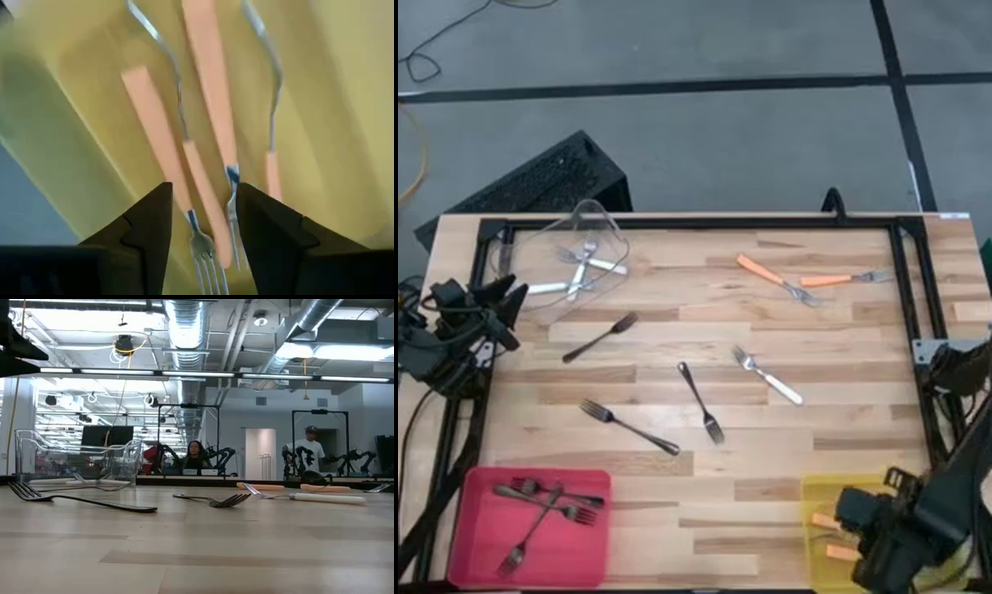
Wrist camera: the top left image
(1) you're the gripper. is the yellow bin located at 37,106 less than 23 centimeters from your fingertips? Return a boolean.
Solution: True
